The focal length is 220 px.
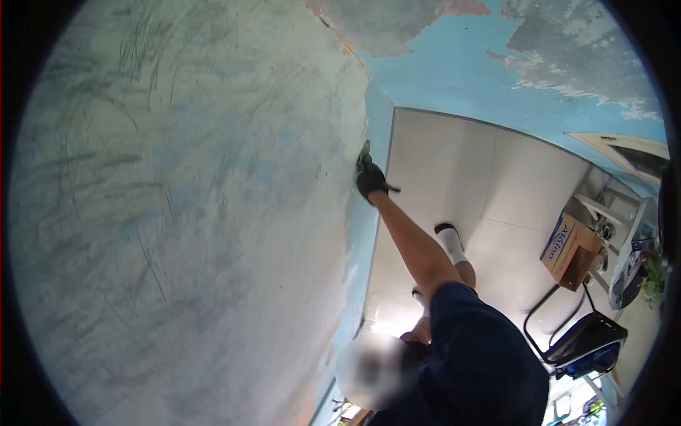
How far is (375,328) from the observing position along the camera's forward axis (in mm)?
1614

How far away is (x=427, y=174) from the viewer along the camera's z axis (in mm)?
1071

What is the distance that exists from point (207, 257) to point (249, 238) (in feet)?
0.214

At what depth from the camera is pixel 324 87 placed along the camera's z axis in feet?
1.020

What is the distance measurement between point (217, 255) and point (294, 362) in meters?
0.413

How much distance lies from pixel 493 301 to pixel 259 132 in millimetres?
1687

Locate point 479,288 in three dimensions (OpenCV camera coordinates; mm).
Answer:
(925, 490, 1205)

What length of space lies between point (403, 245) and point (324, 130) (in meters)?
0.281

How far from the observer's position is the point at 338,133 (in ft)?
1.349

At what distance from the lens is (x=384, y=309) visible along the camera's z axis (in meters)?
1.634

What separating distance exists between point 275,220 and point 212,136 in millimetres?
150

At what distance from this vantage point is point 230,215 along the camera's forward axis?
0.656 feet

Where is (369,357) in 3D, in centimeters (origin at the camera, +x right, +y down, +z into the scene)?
(23.4, 124.6, 161.7)

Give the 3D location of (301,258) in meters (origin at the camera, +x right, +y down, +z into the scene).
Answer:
(-0.073, 0.078, 0.384)

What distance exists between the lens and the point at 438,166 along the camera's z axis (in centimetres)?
102.3

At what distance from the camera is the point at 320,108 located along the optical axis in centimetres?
32.2

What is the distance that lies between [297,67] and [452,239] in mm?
1167

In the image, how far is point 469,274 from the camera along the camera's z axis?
82.1cm
